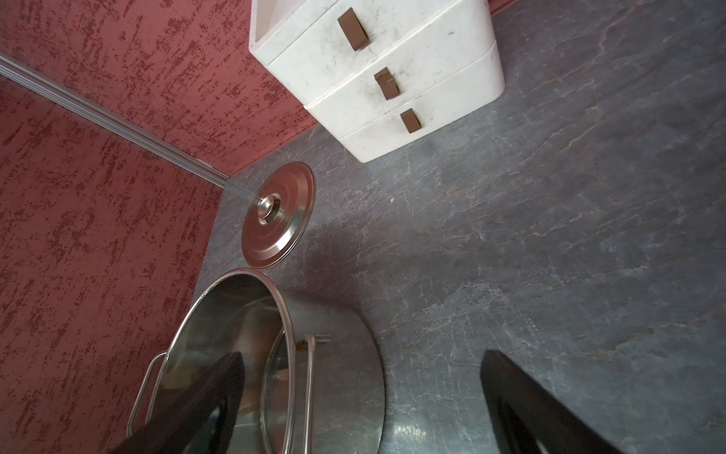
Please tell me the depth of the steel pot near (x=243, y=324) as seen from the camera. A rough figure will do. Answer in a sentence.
The camera is 40 centimetres from the steel pot near (x=243, y=324).
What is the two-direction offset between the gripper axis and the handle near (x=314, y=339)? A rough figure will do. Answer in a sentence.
To line the gripper up with the handle near (x=314, y=339) in its own frame, it should move 4 centimetres to the left and 11 centimetres down.
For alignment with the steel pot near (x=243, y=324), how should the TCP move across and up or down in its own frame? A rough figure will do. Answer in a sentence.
The alignment correction needed for the steel pot near (x=243, y=324) in the gripper's frame is 18 centimetres to the left and 22 centimetres down.
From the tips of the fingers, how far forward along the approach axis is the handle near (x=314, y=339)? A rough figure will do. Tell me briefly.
10 centimetres or so.
